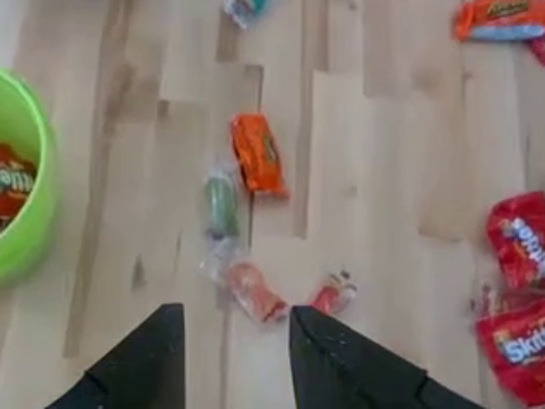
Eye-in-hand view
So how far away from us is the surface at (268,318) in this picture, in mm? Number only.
420

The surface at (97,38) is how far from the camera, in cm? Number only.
48.8

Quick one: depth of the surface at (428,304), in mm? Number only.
444

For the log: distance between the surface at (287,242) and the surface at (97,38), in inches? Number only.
9.8

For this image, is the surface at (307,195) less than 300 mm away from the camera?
no

